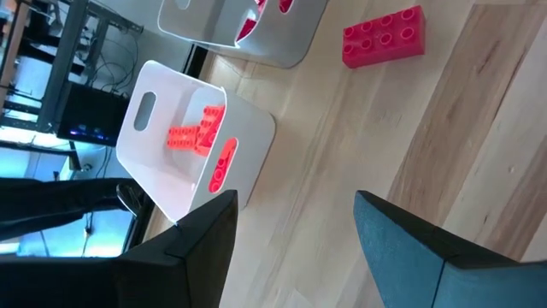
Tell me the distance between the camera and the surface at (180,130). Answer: 376 mm.
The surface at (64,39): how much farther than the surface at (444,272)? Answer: 1955 mm.
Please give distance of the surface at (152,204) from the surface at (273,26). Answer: 331 mm.
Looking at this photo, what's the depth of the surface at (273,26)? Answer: 243 mm.
